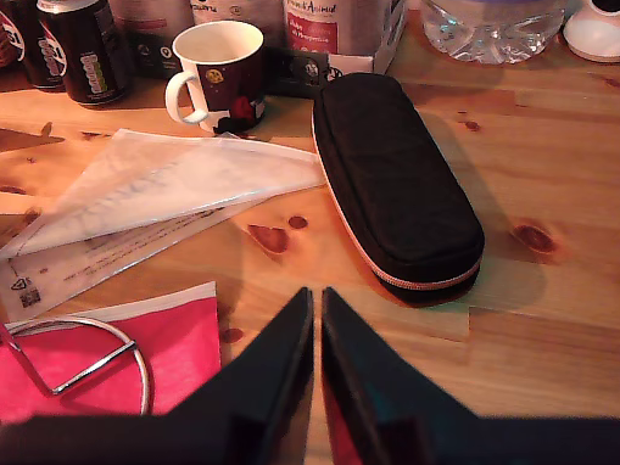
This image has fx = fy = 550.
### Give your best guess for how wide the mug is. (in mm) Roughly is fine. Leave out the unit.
82

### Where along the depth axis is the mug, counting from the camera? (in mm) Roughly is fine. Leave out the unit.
501

